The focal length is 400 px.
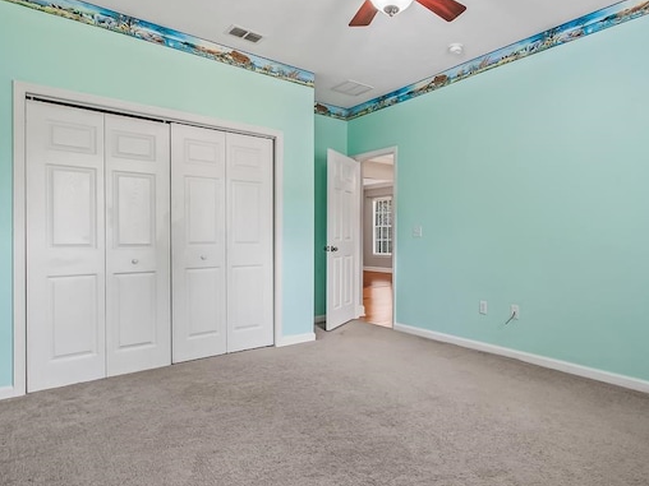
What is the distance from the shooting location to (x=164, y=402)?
8.56 ft

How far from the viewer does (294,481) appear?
1789mm

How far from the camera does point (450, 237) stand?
4.10 meters

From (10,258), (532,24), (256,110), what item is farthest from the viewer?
(256,110)

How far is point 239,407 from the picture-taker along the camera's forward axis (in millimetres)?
2541

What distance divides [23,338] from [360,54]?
11.4 ft

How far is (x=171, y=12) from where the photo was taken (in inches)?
116

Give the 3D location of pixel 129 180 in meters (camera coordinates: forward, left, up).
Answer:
(3.12, 1.52, 0.49)

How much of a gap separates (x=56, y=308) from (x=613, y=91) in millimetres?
4328

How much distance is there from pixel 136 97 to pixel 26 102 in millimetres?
710

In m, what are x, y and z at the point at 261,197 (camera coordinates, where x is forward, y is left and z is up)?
(3.86, 0.61, 0.45)

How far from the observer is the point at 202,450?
2.03 meters

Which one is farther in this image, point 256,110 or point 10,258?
point 256,110

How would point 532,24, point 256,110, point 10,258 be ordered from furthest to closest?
point 256,110
point 532,24
point 10,258

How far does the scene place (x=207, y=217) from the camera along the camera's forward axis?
11.6 feet

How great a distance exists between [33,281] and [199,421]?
1.53 metres

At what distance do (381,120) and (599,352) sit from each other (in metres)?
3.24

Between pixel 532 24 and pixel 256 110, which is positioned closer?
pixel 532 24

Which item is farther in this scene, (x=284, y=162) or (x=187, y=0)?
(x=284, y=162)

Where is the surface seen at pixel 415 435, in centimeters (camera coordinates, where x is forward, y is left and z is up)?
(219, -49, -103)

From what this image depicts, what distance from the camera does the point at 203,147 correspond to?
11.5 ft

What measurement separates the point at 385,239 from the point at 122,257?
8518mm

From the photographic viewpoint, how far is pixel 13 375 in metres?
2.67
